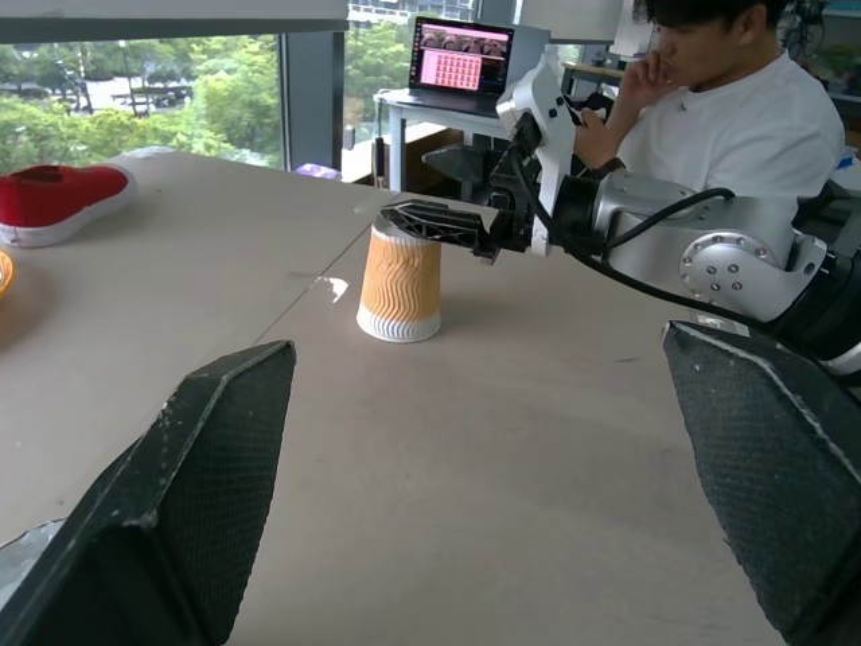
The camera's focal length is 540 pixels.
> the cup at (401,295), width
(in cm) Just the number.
5.9
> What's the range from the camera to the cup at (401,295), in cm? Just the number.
40.0
